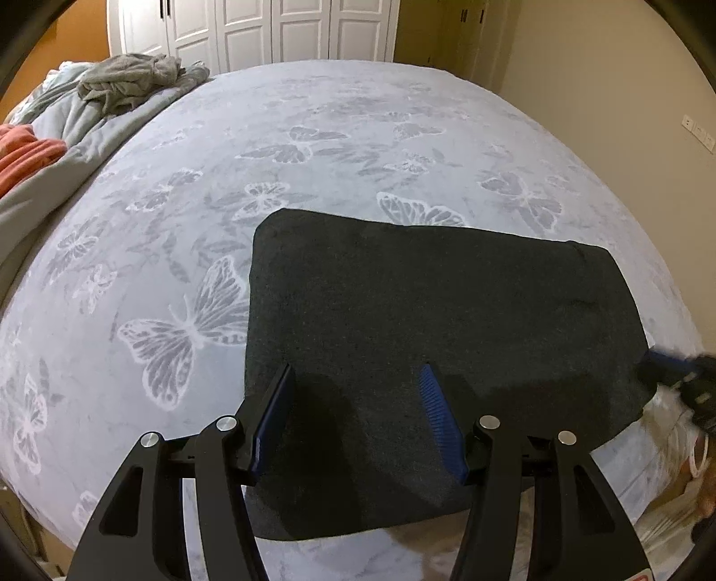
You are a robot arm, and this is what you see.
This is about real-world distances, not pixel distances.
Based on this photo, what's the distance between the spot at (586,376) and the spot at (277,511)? 218 mm.
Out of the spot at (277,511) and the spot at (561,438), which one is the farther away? The spot at (277,511).
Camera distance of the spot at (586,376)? 148 mm.
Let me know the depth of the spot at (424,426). 129 mm.
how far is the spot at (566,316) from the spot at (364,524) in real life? 204 mm.
